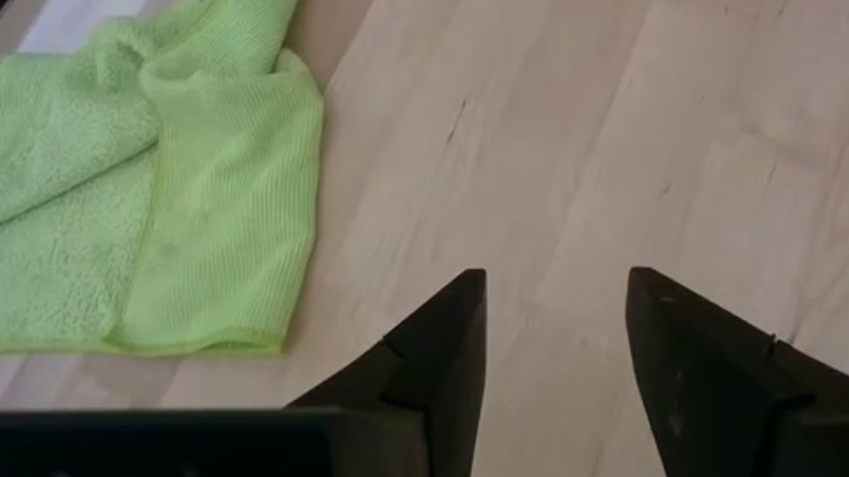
> Is the lime green towel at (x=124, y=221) still farther away than 3 inches along the line the tool tip is pointing? Reply YES or NO.
YES.
> left/right distance from the fingertips to the lime green towel
Measured left/right from the fingertips, the lime green towel sits 7.9 inches left.
